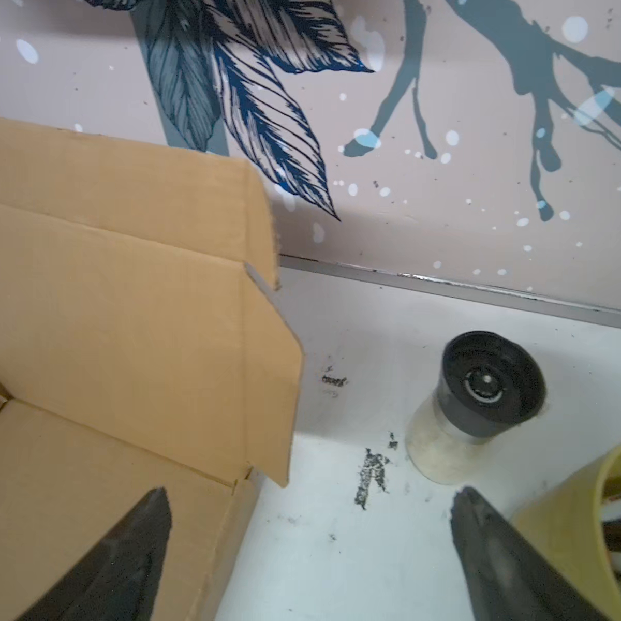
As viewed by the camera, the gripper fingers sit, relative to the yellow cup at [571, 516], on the left.
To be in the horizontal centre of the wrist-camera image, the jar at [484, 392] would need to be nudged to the left.
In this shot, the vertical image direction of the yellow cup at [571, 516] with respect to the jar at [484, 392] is down.
